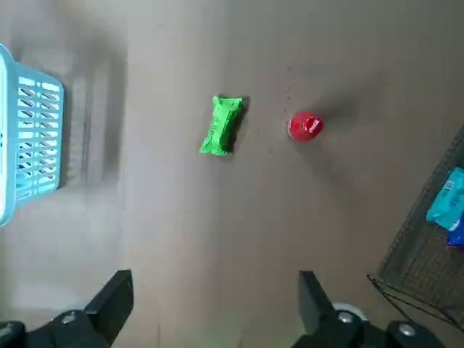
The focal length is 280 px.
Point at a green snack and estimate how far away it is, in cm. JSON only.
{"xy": [226, 108], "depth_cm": 55.1}
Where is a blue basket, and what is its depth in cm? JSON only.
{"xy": [31, 94], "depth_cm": 51.5}
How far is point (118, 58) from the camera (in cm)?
59.0
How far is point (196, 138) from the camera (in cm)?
60.4
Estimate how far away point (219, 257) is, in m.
0.640
